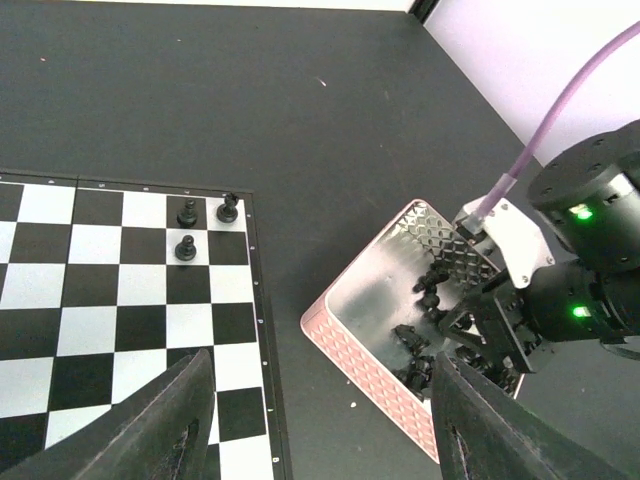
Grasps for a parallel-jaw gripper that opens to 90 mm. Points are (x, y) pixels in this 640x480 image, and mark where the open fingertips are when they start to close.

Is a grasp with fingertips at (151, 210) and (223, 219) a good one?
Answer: No

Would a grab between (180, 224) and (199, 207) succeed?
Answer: Yes

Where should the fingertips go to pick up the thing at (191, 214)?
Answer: [[180, 235], [196, 195]]

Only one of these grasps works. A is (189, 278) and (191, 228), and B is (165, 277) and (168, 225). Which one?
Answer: A

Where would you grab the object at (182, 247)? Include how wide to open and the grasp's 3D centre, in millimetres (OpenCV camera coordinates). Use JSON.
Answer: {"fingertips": [[185, 233], [186, 271]], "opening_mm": 32, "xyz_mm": [-103, 8, 297]}

